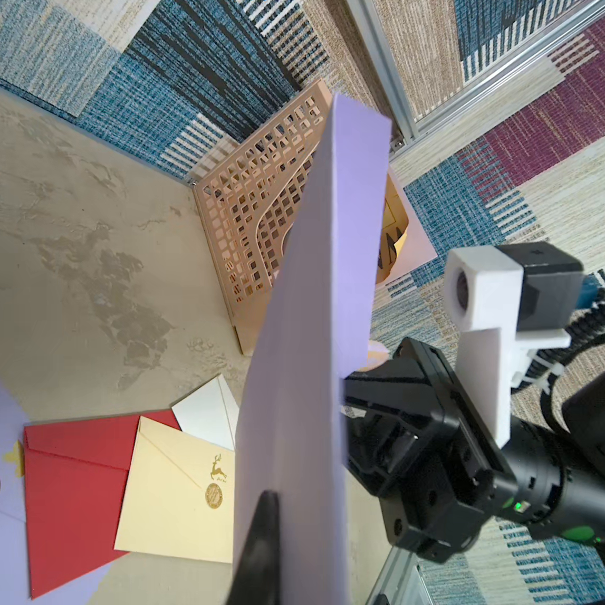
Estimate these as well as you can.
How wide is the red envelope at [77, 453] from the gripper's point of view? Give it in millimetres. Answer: Roughly 72 millimetres
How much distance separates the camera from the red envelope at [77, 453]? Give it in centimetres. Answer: Roughly 29.8 centimetres
